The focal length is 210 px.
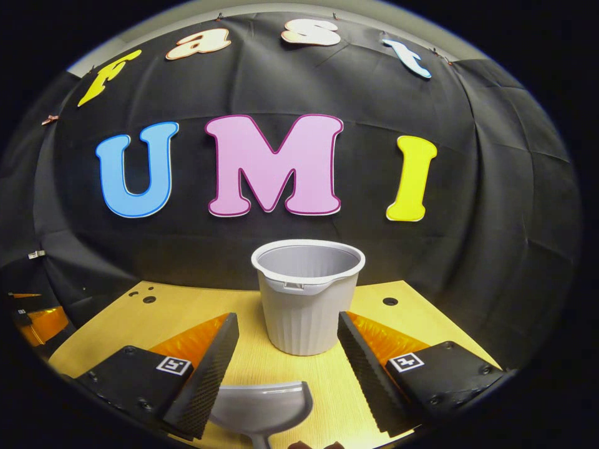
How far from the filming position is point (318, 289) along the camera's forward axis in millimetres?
292

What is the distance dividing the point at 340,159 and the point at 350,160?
2.9 cm

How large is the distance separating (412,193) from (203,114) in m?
0.702

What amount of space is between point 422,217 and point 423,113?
0.438m

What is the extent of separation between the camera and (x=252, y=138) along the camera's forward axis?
0.492m

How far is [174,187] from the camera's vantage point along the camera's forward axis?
0.510m

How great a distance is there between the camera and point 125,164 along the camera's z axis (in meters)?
0.443

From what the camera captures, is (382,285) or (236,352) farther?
(382,285)

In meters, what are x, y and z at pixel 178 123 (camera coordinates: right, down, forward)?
(-0.352, -0.349, 0.439)

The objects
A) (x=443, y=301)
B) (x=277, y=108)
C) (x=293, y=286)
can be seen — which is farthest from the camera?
(x=443, y=301)

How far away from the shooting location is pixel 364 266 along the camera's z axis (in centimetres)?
65.2

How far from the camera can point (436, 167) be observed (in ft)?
1.833

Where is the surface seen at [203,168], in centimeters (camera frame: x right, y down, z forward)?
(-27.5, -18.8, 50.7)

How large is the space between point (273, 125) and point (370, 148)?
291 millimetres

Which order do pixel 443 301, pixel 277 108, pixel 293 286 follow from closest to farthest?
pixel 293 286 → pixel 277 108 → pixel 443 301

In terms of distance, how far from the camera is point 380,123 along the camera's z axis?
0.511m

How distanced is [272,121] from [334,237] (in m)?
0.434

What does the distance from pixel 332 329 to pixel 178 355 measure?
1.142ft

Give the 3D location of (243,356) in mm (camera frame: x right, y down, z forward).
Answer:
(-123, 350, 356)

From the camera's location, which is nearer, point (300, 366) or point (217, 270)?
point (300, 366)

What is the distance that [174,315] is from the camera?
0.466 m

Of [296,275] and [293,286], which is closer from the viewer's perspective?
[293,286]

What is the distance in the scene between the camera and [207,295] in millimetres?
619
